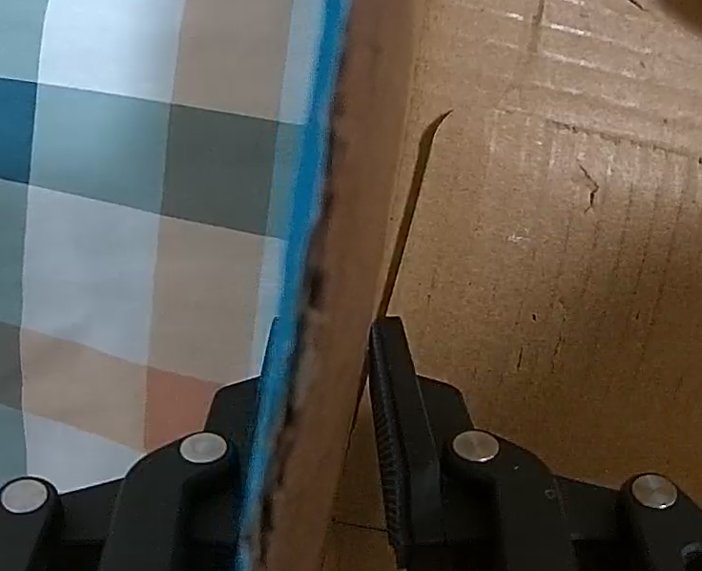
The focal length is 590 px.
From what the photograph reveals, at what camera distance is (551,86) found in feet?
0.447

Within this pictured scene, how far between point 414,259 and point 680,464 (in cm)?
11.1

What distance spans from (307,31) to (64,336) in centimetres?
11.4

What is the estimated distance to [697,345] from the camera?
0.487ft

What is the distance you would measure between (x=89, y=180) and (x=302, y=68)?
2.67 inches

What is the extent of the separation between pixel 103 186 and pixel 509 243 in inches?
4.33

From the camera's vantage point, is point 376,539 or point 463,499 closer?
point 463,499

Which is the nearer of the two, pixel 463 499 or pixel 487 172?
pixel 463 499

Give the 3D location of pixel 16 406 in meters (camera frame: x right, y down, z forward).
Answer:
(-0.110, 0.045, 0.171)

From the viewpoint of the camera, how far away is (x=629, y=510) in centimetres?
7.0

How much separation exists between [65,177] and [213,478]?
112 mm

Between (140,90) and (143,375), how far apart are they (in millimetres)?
82

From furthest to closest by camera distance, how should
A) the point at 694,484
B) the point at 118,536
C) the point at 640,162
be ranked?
1. the point at 694,484
2. the point at 640,162
3. the point at 118,536

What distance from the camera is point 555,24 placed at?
0.132m

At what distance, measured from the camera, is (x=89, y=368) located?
0.544ft

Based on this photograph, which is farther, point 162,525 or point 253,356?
point 253,356

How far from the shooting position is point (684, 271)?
0.143 meters

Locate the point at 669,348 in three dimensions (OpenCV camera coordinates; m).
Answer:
(0.090, 0.021, 0.149)

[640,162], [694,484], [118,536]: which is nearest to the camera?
[118,536]

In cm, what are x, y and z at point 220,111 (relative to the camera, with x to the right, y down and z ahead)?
(-3.4, -4.5, 14.5)

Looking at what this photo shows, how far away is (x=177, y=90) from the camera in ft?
0.472

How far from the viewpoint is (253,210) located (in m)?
0.152

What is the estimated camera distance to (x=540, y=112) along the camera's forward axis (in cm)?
13.8
